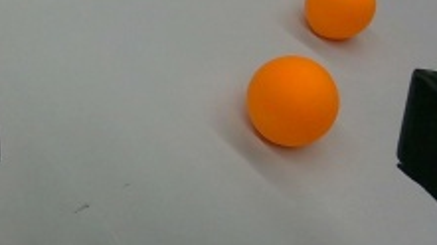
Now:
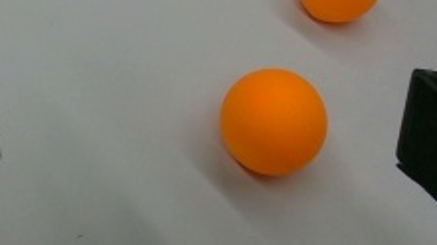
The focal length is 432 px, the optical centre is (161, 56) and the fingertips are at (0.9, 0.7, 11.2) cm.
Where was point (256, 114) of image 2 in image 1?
[279, 91]
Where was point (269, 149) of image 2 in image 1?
[292, 117]
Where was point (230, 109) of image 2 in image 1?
[257, 87]
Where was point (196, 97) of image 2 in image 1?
[221, 87]
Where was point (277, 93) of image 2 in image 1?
[299, 73]
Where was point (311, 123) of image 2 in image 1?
[327, 99]
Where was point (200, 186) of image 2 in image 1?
[228, 154]
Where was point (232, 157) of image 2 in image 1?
[255, 132]
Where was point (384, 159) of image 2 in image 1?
[387, 152]
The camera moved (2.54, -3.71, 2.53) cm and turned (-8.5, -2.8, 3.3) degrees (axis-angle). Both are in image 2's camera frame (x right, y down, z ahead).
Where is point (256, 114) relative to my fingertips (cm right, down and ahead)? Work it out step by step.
In image 1: (279, 91)
Lens distortion: small
With the camera's turn undone = (279, 91) rotated by (8.5, 2.8, -3.3) degrees = (302, 19)
Shift in y = 19 - 114 = -95 px
Pixels from centre = 19 - 56 = -37 px
Depth = (focal length * move down - pixels from centre * move ahead) / shift = (432 * (-3.71) - (-37) * 2.53) / (-95) = (-1602.72 - (-93.61)) / (-95) = -1509.11 / (-95) = 15.9 cm
Right of the camera = (x - centre x) * depth / focal length = (256 - 161) * 15.9 / 432 = 3.5 cm
Down from the camera = (y - centre y) * depth / focal length = (114 - 56) * 15.9 / 432 = 2.1 cm
From the fingertips = (right, down, depth) - fingertips = (3.5, 2.1, 15.9) - (0.9, 0.7, 11.2) = (2.6, 1.4, 4.7) cm
Between the fingers? no
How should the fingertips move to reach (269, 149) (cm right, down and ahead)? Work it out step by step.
In image 1: (292, 117)
Lens distortion: small
With the camera's turn undone = (292, 117) rotated by (8.5, 2.8, -3.3) degrees = (316, 45)
Shift in y = 45 - 149 = -104 px
Pixels from centre = 45 - 56 = -11 px
Depth = (focal length * move down - pixels from centre * move ahead) / shift = (432 * (-3.71) - (-11) * 2.53) / (-104) = (-1602.72 - (-27.83)) / (-104) = -1574.89 / (-104) = 15.1 cm
Right of the camera = (x - centre x) * depth / focal length = (269 - 161) * 15.1 / 432 = 3.8 cm
Down from the camera = (y - centre y) * depth / focal length = (149 - 56) * 15.1 / 432 = 3.3 cm
From the fingertips = (right, down, depth) - fingertips = (3.8, 3.3, 15.1) - (0.9, 0.7, 11.2) = (2.9, 2.6, 3.9) cm
Between the fingers? no
